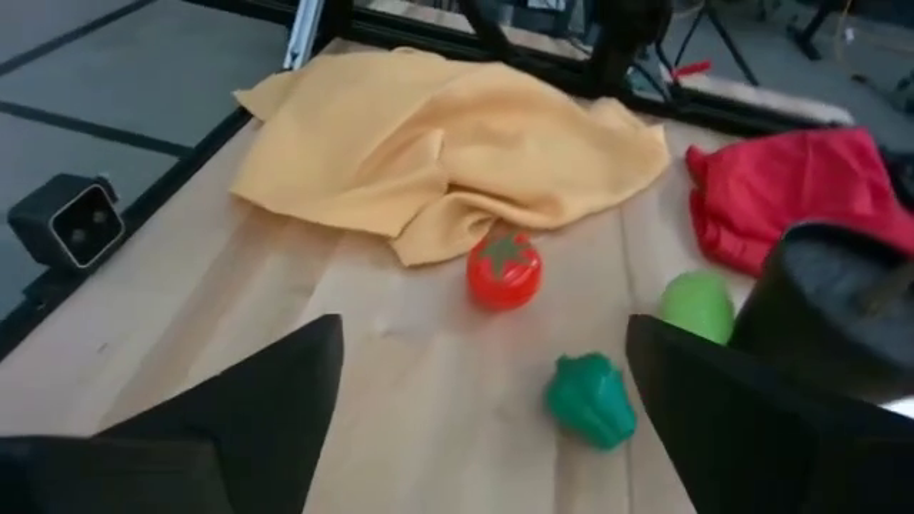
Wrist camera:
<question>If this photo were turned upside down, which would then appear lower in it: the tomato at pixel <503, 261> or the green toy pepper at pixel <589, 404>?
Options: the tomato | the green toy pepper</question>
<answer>the tomato</answer>
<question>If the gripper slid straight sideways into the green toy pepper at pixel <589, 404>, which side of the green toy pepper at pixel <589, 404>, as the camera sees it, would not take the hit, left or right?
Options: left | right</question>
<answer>right</answer>
